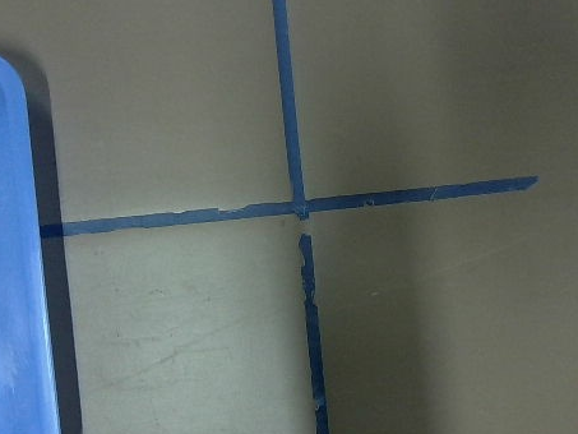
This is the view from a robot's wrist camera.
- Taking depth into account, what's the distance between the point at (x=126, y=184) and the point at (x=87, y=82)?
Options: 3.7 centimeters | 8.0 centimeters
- 8.0 centimeters
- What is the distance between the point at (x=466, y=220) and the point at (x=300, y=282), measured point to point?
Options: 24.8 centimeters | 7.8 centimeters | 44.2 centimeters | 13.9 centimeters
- 13.9 centimeters
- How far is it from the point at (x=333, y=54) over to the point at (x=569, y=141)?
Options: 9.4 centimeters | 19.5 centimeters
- 19.5 centimeters
